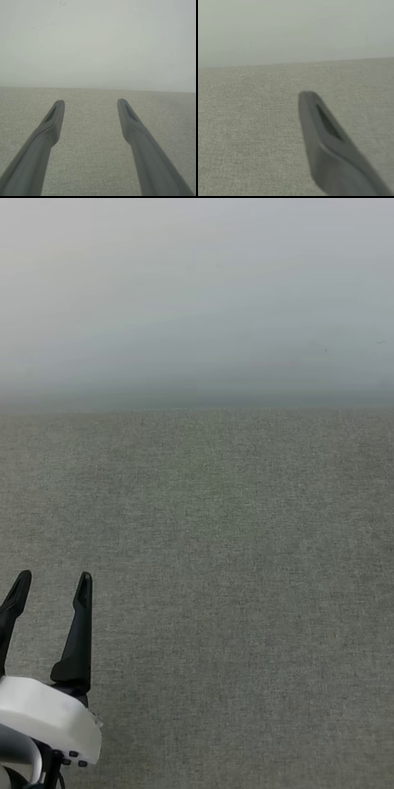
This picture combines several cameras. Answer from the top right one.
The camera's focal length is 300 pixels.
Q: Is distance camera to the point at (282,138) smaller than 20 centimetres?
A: no
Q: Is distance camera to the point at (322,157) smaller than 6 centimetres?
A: no
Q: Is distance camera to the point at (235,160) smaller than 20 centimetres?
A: no
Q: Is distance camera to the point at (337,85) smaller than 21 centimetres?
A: no
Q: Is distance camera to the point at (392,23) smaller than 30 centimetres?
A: no
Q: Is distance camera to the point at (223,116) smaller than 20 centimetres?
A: no
